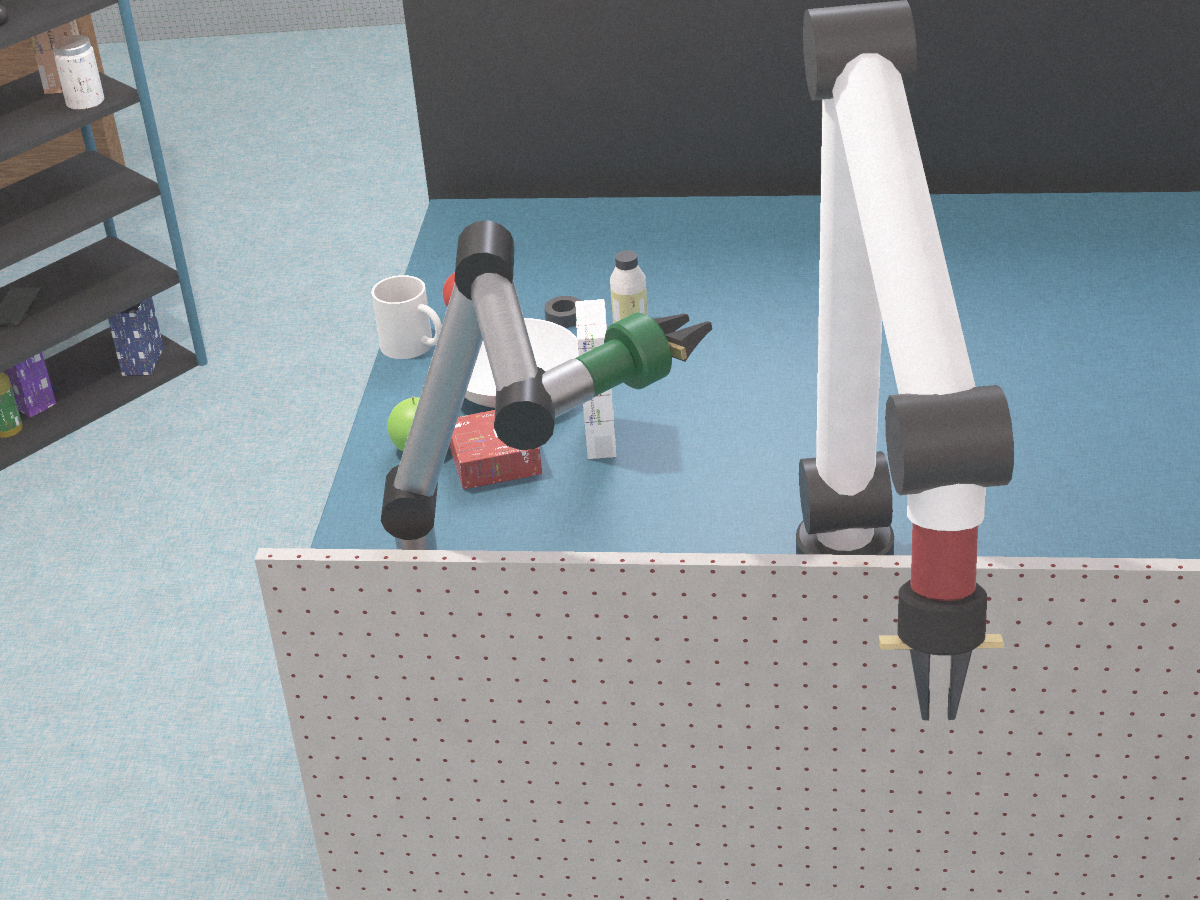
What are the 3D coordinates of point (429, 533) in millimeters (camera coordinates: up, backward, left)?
(-93, -2264, 191)

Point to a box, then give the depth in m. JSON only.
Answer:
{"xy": [602, 403], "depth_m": 2.475}

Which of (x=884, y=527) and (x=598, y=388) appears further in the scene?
(x=884, y=527)

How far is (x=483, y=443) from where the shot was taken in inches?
98.27

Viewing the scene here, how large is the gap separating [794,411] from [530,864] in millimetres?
655

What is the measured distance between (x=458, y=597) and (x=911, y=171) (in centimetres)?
73.4

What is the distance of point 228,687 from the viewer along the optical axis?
11.489ft

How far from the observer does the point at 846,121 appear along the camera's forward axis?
1.842 m

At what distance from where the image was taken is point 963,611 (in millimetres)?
1736

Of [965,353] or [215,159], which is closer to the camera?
[965,353]

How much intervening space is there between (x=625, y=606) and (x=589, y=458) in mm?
351

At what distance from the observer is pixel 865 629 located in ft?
7.209

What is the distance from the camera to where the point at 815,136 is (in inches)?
118.34

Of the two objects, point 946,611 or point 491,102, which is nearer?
point 946,611

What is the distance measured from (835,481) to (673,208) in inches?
35.36

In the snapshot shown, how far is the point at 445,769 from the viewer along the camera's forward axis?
2.391 metres

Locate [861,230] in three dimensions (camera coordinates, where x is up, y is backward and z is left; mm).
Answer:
(216, -1994, -257)

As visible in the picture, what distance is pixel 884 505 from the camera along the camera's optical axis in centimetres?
224.4
